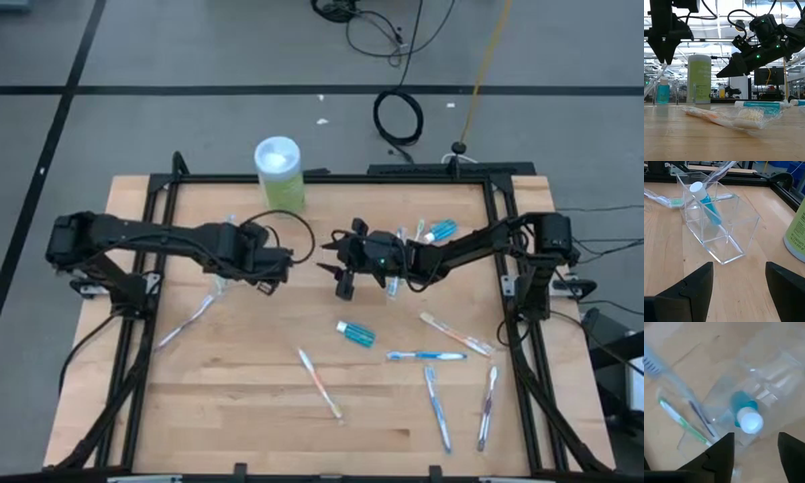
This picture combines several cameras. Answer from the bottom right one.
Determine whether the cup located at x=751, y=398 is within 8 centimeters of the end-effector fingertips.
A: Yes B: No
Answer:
B
